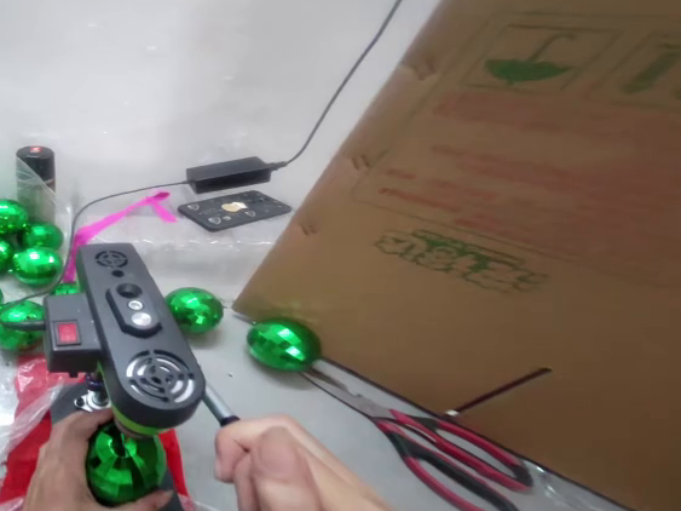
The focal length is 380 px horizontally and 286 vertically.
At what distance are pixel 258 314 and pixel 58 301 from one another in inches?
13.88

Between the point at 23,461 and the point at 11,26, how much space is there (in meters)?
0.727

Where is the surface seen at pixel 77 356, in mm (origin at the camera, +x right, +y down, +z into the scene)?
(-131, 85, 198)

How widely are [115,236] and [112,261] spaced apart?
8.24 inches

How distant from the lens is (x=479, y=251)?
1.486 feet

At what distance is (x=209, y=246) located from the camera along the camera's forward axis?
498mm

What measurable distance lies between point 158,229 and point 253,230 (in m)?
0.142

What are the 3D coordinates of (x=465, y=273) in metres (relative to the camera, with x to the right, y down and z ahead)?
(0.093, 0.018, 0.467)

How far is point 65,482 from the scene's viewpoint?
24.8 cm

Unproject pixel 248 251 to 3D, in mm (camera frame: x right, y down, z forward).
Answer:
(-96, -4, 550)

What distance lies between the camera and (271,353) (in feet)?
1.613

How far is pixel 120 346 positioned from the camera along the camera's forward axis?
0.647ft

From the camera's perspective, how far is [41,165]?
1.425ft

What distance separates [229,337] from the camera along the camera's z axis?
1.759 feet

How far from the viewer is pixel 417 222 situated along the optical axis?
1.447 ft

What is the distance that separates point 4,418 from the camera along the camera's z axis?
29.4 cm
